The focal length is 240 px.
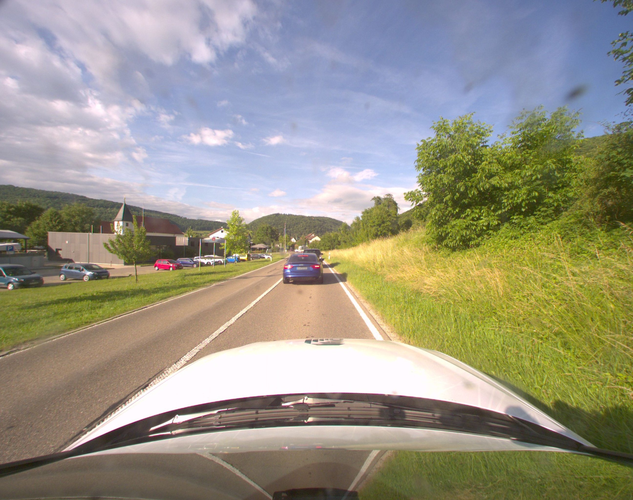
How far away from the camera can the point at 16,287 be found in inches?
677

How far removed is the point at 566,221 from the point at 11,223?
99893mm

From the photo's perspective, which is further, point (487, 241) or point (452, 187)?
point (452, 187)

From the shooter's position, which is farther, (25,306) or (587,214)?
(25,306)

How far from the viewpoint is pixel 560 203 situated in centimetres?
825

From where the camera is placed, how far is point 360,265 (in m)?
17.1

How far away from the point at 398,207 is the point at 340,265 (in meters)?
67.7

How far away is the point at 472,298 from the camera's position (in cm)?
513

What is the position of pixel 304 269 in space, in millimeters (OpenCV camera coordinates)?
(-685, 850, 9964)

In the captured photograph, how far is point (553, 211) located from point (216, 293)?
12518mm

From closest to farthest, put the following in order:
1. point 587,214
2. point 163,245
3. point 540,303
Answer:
point 540,303
point 587,214
point 163,245

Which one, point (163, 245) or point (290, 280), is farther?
point (163, 245)

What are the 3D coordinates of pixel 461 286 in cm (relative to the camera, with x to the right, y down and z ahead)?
(327, 87, 552)

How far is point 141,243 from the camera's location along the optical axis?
51.2 feet

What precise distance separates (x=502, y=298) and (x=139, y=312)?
7.93m

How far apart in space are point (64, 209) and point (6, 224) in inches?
436

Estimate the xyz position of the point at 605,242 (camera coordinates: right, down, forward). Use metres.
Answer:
(6.58, -0.14, 5.48)

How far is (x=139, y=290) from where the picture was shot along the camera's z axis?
37.1 ft

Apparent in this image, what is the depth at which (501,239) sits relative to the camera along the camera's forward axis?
930 centimetres

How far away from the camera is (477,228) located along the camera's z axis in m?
10.1

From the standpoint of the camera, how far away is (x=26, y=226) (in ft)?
199

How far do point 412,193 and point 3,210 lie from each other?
9532cm

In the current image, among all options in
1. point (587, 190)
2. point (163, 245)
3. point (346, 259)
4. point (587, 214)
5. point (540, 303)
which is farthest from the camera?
point (163, 245)
